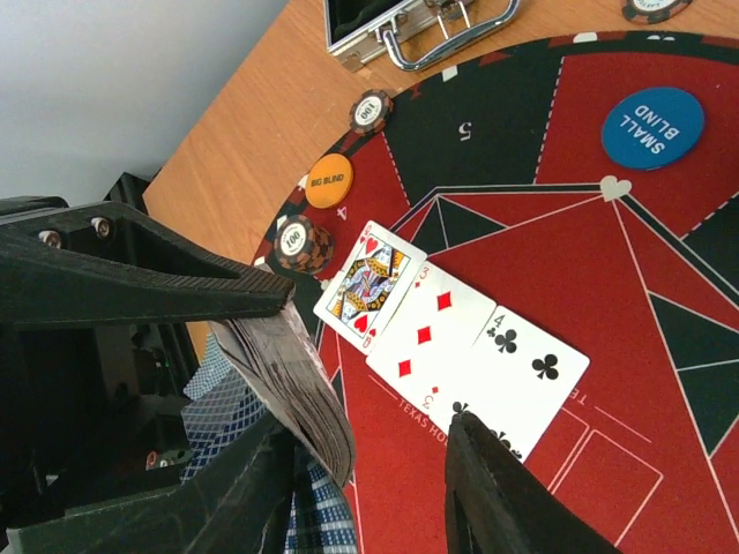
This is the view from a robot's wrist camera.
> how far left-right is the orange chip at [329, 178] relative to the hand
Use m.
Left 0.039 m.
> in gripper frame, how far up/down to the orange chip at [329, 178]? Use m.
Down 0.032 m.
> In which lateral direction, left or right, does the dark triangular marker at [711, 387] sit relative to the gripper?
Right.
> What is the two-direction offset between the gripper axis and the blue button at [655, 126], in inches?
Right 6.1 in, up 1.2 in.
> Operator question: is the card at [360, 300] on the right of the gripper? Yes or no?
No.
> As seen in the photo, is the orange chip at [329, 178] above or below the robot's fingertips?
Above.
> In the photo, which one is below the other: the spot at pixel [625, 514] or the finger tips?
The spot at pixel [625, 514].
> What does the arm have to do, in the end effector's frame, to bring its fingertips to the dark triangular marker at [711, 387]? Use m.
Right 0.160 m, down 0.073 m, forward 0.096 m.
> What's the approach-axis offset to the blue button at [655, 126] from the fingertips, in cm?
About 19.2 cm.
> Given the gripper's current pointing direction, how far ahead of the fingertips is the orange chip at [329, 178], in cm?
About 30.6 cm.
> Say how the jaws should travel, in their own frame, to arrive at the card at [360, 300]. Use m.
Left 0.011 m, down 0.101 m, forward 0.220 m.
